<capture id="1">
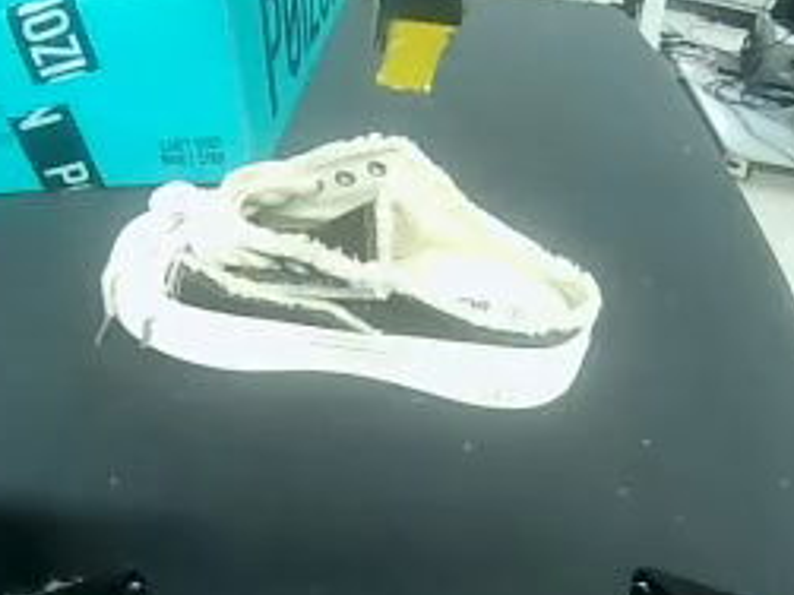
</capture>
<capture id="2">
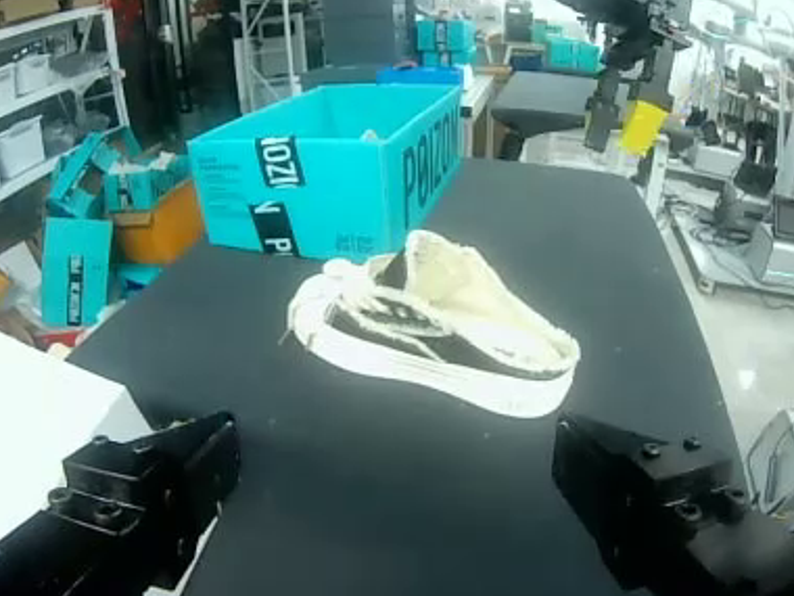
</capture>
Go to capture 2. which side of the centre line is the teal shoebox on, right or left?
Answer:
left
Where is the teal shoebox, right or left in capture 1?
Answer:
left
